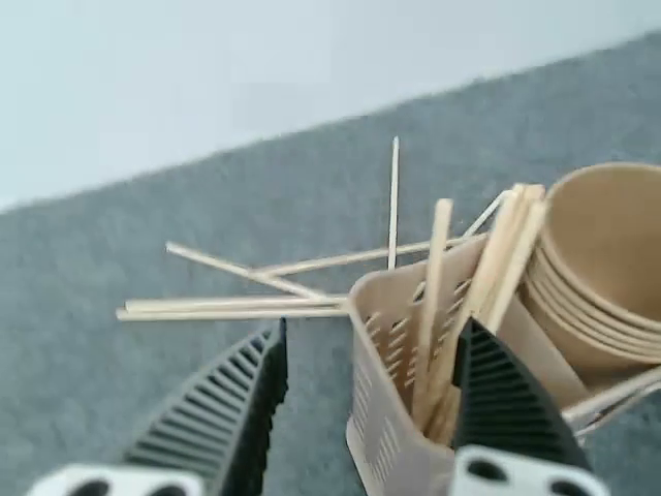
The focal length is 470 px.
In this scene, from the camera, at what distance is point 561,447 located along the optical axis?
0.265ft

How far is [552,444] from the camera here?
3.21 inches

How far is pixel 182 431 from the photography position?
0.281ft

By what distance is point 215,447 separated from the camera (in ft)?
0.271

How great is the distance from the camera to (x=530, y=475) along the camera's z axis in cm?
7.2

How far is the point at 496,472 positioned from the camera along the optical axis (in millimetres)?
73

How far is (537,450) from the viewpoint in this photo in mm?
80
